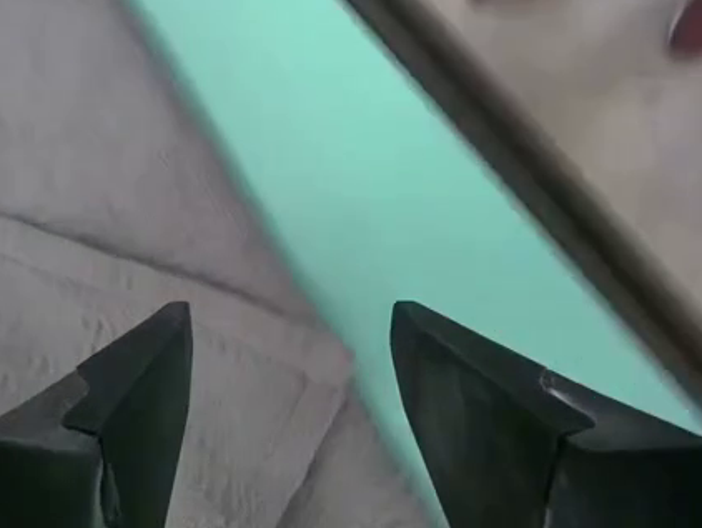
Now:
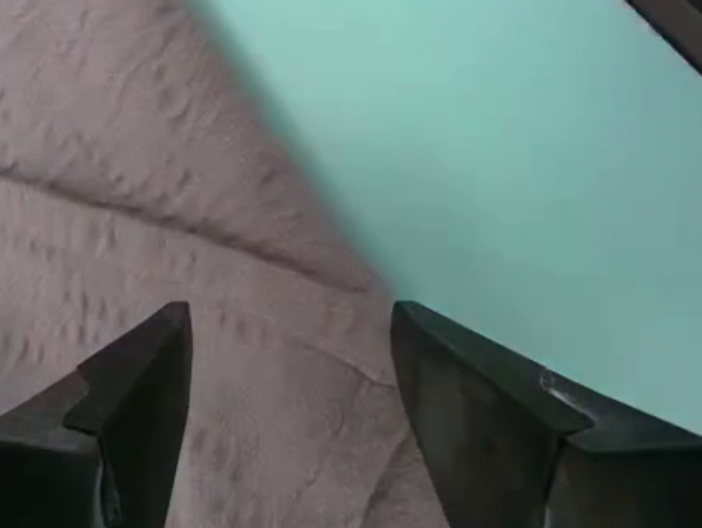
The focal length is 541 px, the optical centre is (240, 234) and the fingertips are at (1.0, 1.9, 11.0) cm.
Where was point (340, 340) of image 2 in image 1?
[294, 356]
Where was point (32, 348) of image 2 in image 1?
[50, 362]
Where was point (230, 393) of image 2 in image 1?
[211, 395]
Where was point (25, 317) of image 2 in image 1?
[48, 337]
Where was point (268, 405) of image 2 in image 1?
[239, 403]
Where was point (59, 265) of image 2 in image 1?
[82, 298]
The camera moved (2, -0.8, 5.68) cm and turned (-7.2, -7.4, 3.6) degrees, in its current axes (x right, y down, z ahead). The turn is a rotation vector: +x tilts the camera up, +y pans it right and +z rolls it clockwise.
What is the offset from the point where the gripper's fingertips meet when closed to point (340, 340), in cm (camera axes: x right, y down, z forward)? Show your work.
In image 1: (294, 356)
Lens distortion: small
Without the rotation = (294, 356) rotated by (7.2, 7.4, -3.6) degrees = (370, 282)
Disparity in y = 282 - 340 = -58 px
Pixels from centre = 282 - 234 = 48 px
Depth = (focal length * move down - pixels from centre * move ahead) / disparity = (541 * (-0.8) - 48 * 5.68) / (-58) = (-432.8 - 272.64) / (-58) = -705.44 / (-58) = 12.2 cm
Right of the camera = (x - centre x) * depth / focal length = (340 - 240) * 12.2 / 541 = 2.3 cm
Down from the camera = (y - centre y) * depth / focal length = (340 - 234) * 12.2 / 541 = 2.4 cm
Offset = (right, down, depth) - fingertips = (2.3, 2.4, 12.2) - (1.0, 1.9, 11.0) = (1.3, 0.5, 1.2) cm
Would closing now pinch that exact spot? maybe
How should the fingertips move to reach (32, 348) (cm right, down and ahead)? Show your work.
In image 1: (50, 362)
Lens distortion: small
Without the rotation = (50, 362) rotated by (7.2, 7.4, -3.6) degrees = (135, 298)
Disparity in x = 135 - 32 = 103 px
Pixels from centre = 135 - 240 = -105 px
Depth = (focal length * move right - pixels from centre * move ahead) / disparity = (541 * 2 - (-105) * 5.68) / 103 = (1082 - (-596.4)) / 103 = 1678.4 / 103 = 16.3 cm
Right of the camera = (x - centre x) * depth / focal length = (32 - 240) * 16.3 / 541 = -6.3 cm
Down from the camera = (y - centre y) * depth / focal length = (348 - 234) * 16.3 / 541 = 3.4 cm
Offset = (right, down, depth) - fingertips = (-6.3, 3.4, 16.3) - (1.0, 1.9, 11.0) = (-7.3, 1.5, 5.3) cm
Would closing now pinch that exact spot? no
